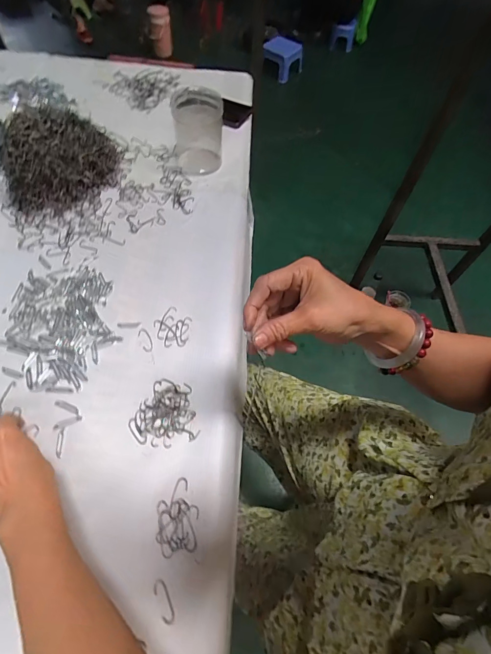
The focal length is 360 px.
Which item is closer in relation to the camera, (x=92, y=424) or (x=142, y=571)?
(x=142, y=571)

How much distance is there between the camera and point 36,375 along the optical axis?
1.520 feet

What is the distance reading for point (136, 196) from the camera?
639 millimetres

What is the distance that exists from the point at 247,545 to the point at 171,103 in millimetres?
780

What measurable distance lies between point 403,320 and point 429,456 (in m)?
0.185

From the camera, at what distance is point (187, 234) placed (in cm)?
61.3

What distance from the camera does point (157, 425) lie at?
442mm

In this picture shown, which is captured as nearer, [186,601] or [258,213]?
[186,601]

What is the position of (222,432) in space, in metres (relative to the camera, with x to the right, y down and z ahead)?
(-0.028, 0.131, 0.445)

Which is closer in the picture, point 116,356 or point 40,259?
point 116,356

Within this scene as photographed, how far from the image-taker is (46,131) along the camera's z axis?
21.78 inches

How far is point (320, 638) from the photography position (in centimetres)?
35.4

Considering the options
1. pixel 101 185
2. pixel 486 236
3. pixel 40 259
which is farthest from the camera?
pixel 486 236

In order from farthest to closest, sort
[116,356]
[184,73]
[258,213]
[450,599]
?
1. [258,213]
2. [184,73]
3. [116,356]
4. [450,599]

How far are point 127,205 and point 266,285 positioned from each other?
0.440m

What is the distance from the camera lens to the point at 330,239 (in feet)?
5.870

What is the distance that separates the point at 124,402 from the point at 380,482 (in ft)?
1.036

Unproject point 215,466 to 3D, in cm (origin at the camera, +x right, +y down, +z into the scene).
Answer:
(-3.6, 16.6, 42.7)

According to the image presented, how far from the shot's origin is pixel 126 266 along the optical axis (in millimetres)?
569

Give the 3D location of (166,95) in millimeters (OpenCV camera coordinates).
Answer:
(-180, -526, 813)

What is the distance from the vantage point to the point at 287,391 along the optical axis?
25.75 inches

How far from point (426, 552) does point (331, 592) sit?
16.1cm

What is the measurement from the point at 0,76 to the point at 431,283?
1.777 metres
